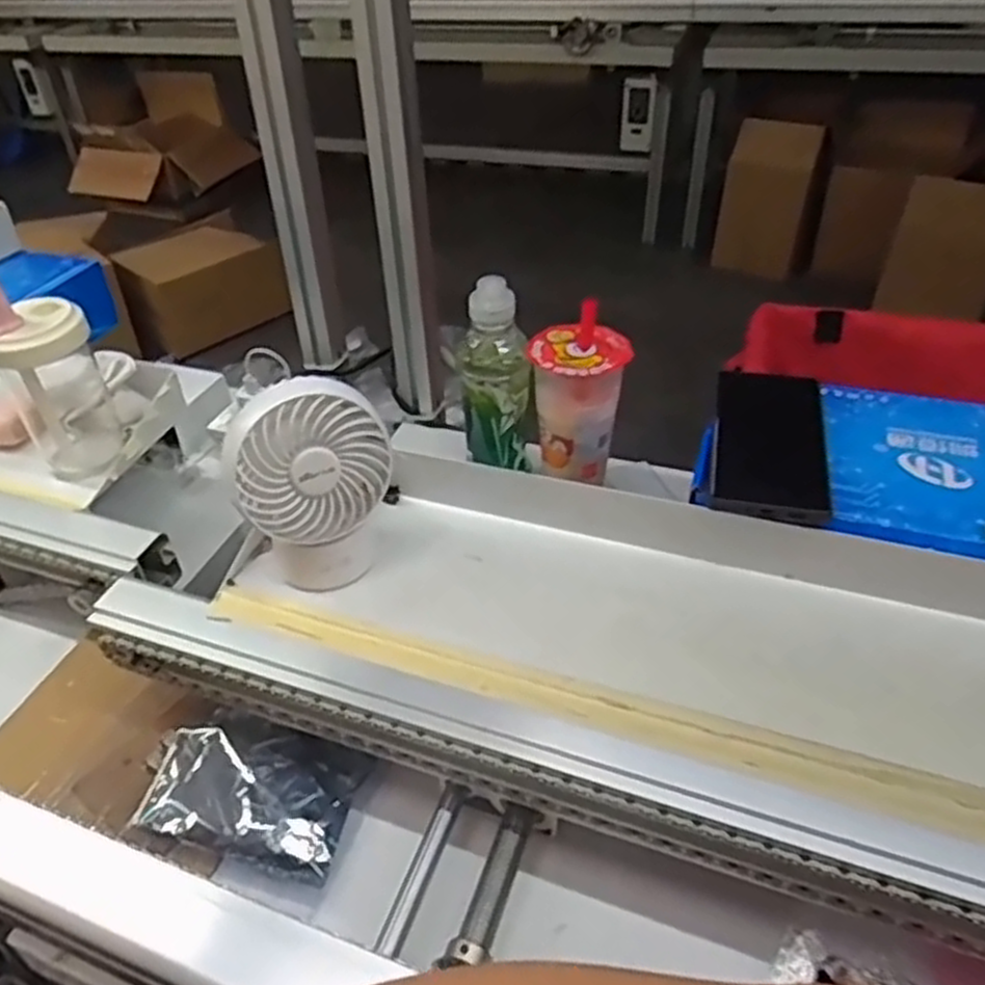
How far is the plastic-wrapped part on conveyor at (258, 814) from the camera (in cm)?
59.0
